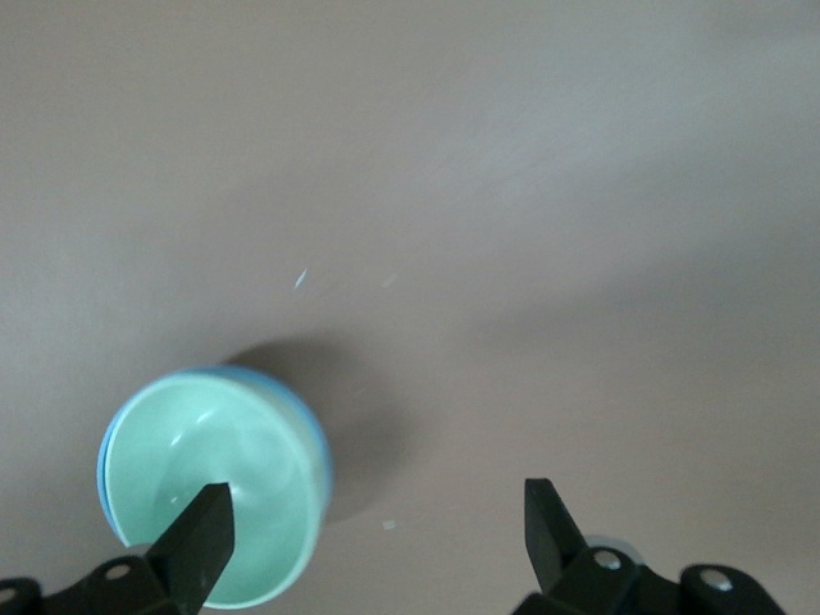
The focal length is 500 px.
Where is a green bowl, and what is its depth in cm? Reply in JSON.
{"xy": [226, 423], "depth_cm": 29.4}
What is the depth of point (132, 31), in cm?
30.0
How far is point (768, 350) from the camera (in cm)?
34.4
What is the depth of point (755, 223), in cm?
33.3
